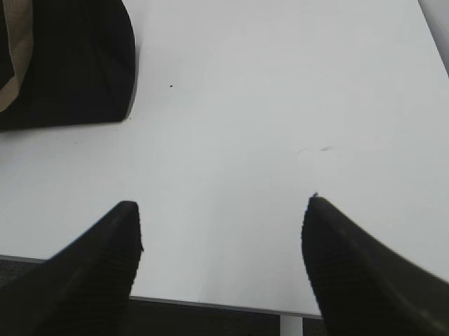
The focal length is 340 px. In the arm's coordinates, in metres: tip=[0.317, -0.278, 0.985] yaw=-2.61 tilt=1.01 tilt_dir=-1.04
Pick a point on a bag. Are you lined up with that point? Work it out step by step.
Bag: pixel (71, 63)
Where the gripper would land if lowered vertically: (221, 321)
Gap right in the picture ≈ -0.154 m
Gap up in the picture ≈ 0.240 m
Picture right, in the arm's axes = (cos(yaw), sin(yaw)) = (cos(-2.61), sin(-2.61)) = (-0.862, -0.507)
Picture up, in the arm's axes = (-sin(yaw), cos(yaw)) = (0.507, -0.862)
Move = gap right × picture right + gap up × picture up = -0.154 × (-0.862, -0.507) + 0.240 × (0.507, -0.862) = (0.254, -0.129) m
Target = tip + move = (0.317, -0.278) + (0.254, -0.129) = (0.571, -0.407) m
Distance to move = √(0.254² + (-0.129)²) = 0.285 m
Lined up (within 0.02 m)? 0.285 ≥ 0.02, so no
